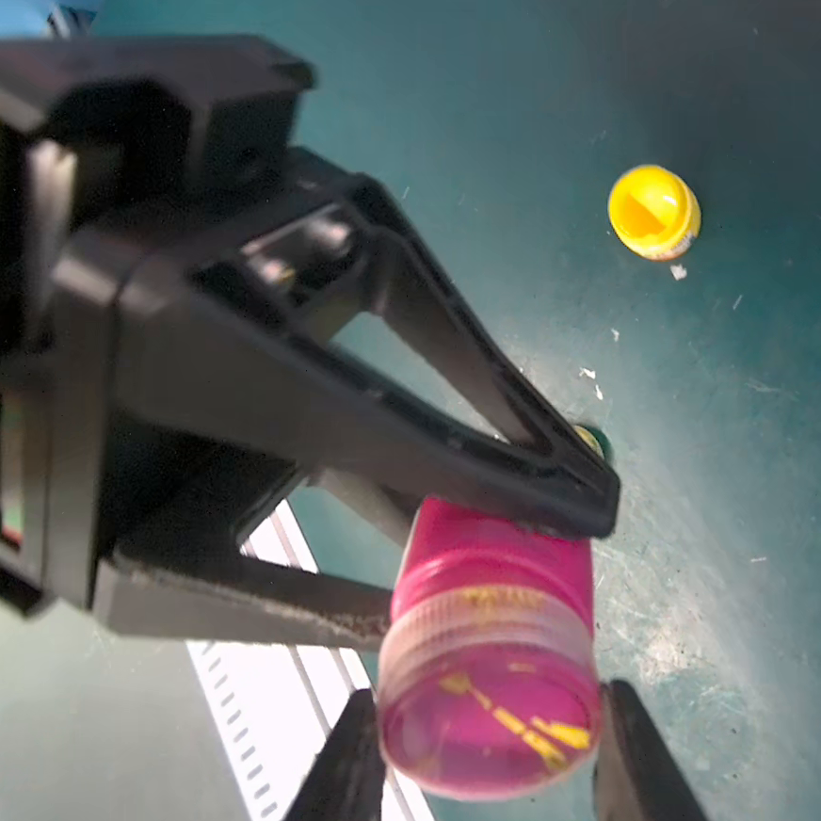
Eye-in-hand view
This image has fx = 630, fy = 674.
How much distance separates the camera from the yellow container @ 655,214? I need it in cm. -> ~26.2 cm
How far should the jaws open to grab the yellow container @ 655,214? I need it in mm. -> ~39 mm
